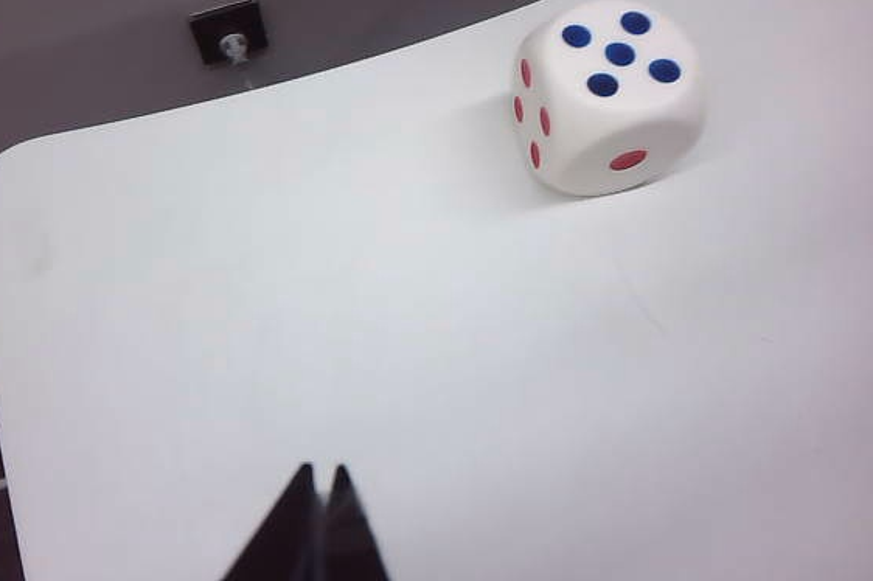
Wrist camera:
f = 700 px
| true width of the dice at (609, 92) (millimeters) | 102 |
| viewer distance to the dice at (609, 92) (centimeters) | 35.9 |
